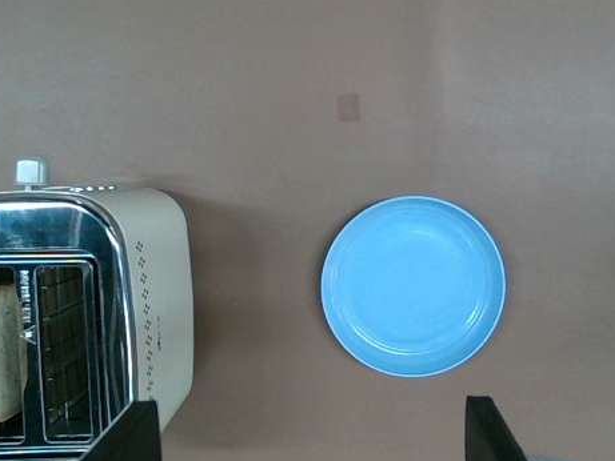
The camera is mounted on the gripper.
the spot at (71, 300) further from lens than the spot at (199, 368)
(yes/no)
No
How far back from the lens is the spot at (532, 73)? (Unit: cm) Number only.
54.0
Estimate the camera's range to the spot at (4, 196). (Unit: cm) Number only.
40.6
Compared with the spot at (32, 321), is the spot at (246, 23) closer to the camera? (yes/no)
No
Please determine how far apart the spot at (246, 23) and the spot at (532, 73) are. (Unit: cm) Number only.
31.6
